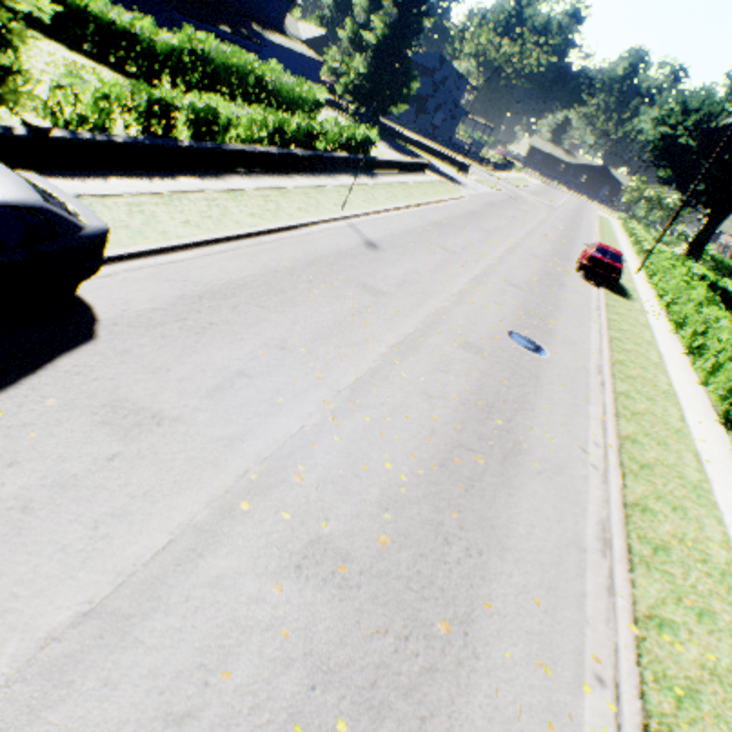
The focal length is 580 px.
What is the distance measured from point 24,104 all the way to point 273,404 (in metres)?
12.5

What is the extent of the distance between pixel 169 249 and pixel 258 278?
179 cm

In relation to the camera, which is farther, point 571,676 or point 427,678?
point 571,676

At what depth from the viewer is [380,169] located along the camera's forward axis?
97.6ft

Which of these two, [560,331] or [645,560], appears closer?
[645,560]

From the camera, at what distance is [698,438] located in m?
14.3

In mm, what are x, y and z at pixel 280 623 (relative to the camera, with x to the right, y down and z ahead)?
(-756, 2203, 5270)

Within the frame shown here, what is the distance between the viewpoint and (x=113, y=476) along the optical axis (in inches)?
226

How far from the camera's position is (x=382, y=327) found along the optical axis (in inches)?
470

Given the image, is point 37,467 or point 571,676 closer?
point 37,467

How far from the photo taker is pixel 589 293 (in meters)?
25.2

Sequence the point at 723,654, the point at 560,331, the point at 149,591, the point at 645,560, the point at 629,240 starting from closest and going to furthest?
the point at 149,591, the point at 723,654, the point at 645,560, the point at 560,331, the point at 629,240

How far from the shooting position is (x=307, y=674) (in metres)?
5.01

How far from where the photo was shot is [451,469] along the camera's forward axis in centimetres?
857

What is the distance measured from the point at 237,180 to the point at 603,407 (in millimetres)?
11507

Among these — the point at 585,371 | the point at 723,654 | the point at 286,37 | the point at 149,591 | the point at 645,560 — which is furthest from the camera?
the point at 286,37

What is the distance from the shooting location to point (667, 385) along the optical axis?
56.1 ft

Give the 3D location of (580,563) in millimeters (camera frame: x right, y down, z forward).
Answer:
(2767, 2527, 8072)

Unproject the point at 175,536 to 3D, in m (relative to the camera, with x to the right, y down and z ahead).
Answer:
(-1.78, 1.56, 5.50)

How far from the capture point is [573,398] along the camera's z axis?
1325cm

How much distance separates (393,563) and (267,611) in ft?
5.41

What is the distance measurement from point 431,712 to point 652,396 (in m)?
12.5

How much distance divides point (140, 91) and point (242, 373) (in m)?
9.39
